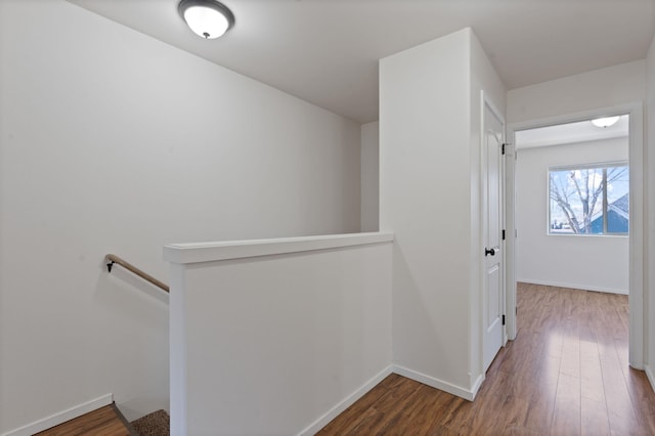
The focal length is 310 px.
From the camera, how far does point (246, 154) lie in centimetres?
294

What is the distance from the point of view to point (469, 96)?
2.14 metres

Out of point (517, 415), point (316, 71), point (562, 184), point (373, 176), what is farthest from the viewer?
point (562, 184)

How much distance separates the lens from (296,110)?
347cm

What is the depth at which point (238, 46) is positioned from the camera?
7.92 feet

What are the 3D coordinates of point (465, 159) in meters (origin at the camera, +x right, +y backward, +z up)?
(0.95, -2.16, 0.41)

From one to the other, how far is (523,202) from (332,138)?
13.9ft

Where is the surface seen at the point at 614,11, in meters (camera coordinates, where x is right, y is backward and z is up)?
(1.82, -1.98, 1.31)

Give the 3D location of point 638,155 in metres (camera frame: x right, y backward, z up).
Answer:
(2.55, -2.57, 0.52)

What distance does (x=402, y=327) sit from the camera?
2.49 meters

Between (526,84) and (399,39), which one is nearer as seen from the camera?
(399,39)

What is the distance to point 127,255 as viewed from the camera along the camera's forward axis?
214 cm

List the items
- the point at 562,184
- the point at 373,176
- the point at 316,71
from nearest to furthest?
the point at 316,71 → the point at 373,176 → the point at 562,184

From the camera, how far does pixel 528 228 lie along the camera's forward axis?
587cm

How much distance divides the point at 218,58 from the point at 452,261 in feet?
8.08

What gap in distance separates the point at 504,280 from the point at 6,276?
375 centimetres

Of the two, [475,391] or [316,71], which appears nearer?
[475,391]

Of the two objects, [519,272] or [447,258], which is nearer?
[447,258]

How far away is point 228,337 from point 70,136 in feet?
5.29

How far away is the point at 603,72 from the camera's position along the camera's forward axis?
275 centimetres

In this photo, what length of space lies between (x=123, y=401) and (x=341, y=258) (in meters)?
1.76

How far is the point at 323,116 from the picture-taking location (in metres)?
3.85

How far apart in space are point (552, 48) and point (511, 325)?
2549mm
